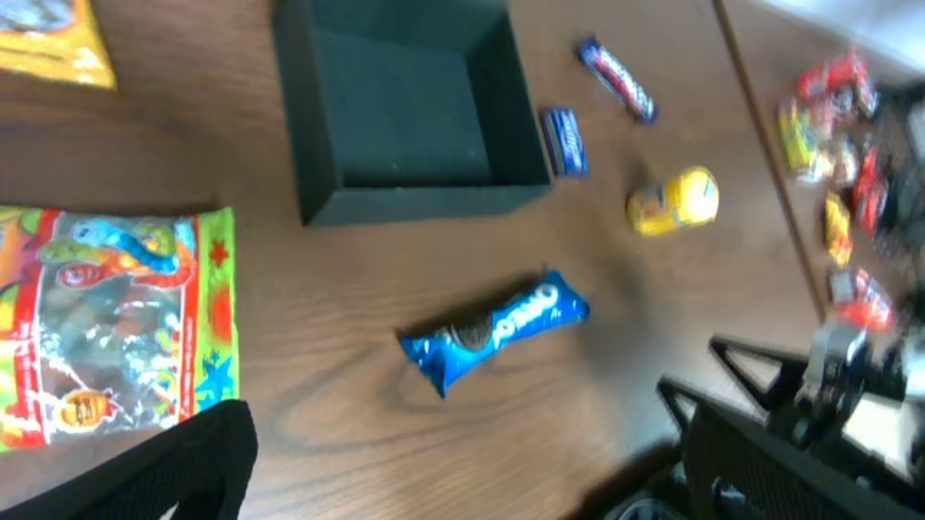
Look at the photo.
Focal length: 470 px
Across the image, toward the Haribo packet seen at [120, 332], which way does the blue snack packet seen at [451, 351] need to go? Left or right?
left

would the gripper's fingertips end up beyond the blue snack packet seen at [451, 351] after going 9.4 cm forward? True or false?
false

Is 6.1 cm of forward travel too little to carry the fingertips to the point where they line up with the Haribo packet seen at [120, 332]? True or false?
true

